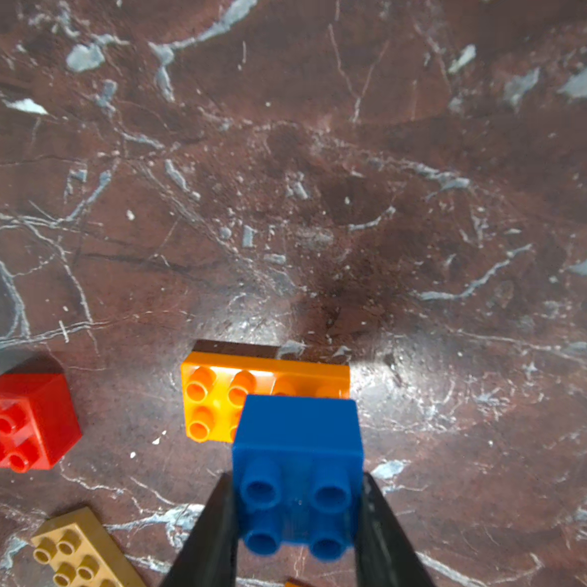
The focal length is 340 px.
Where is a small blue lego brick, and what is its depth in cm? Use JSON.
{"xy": [297, 450], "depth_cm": 8.1}
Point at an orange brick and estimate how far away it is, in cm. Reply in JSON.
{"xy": [219, 379], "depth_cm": 12.8}
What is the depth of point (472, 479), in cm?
13.7
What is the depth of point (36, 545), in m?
0.170
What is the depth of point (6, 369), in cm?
15.3
